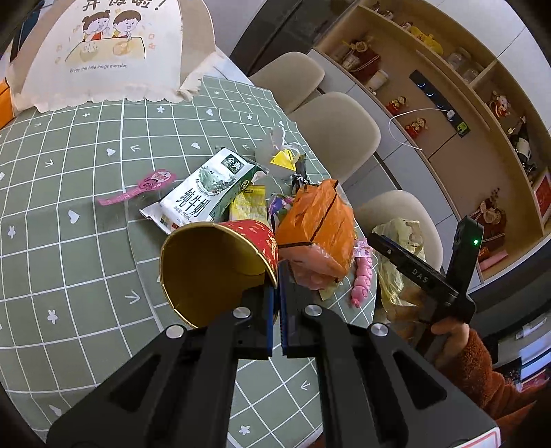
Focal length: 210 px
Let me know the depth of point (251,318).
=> 7.6 centimetres from the camera.
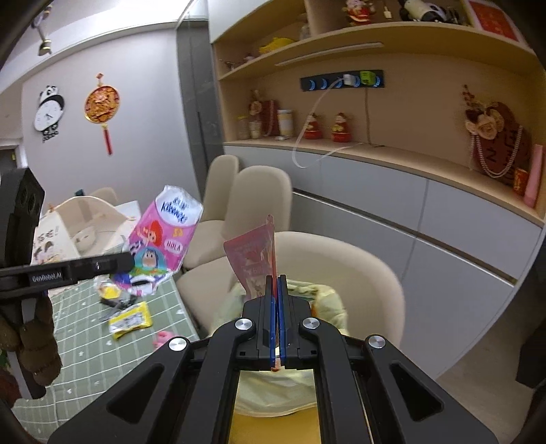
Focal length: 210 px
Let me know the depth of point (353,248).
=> 36.2 centimetres from the camera.
